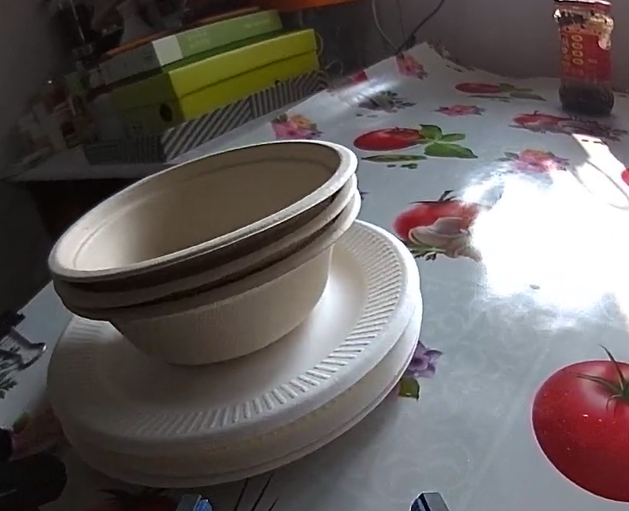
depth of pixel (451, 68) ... 700 millimeters.
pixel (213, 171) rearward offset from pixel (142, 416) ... 86 millimeters.
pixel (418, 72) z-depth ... 655 millimeters.
